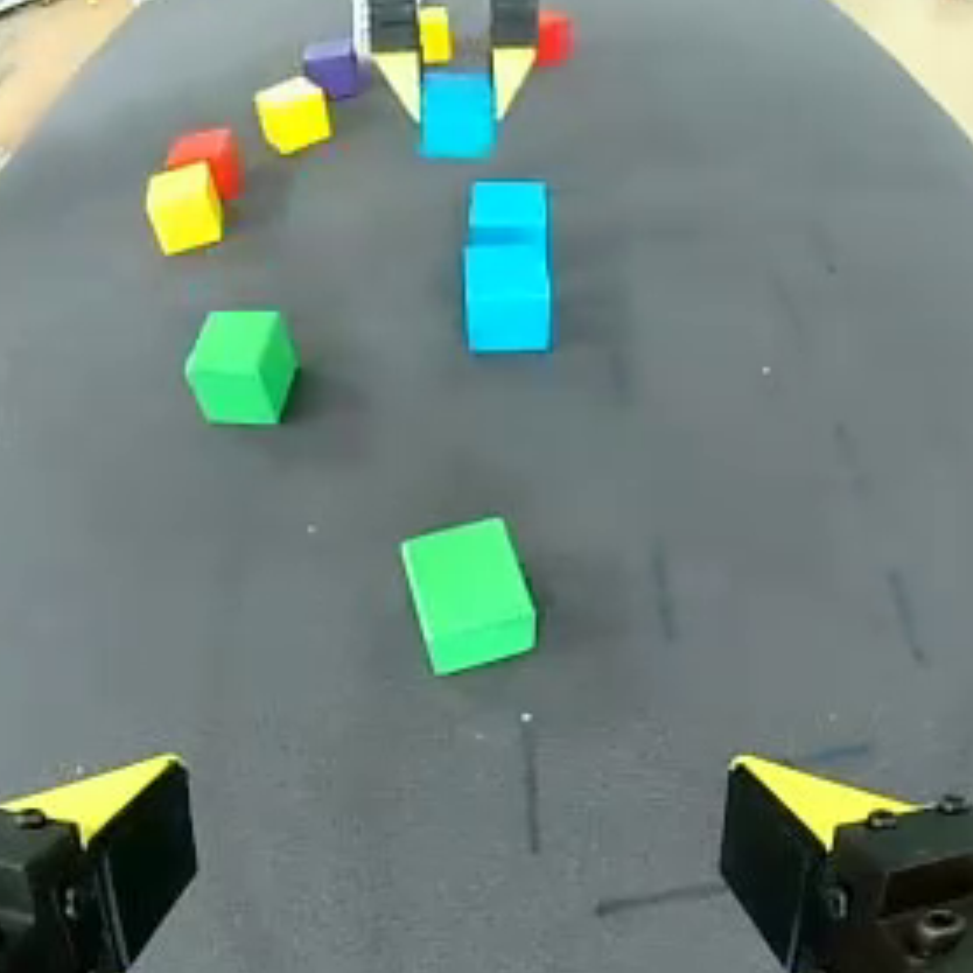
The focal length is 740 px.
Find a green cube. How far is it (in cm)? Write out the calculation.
Position in the image: (463, 596)
Opposite edges: (451, 528), (491, 662)
Span in the image = √((491 - 451)² + (662 - 528)²) = 140 px
Physical span ≈ 3.9 cm
Distance from the camera = focal length × physical span / span in the image = 740 × 3.9 / 140 = 20.6 cm
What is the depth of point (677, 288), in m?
0.297
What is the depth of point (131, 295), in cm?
31.1
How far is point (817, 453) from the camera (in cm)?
25.1
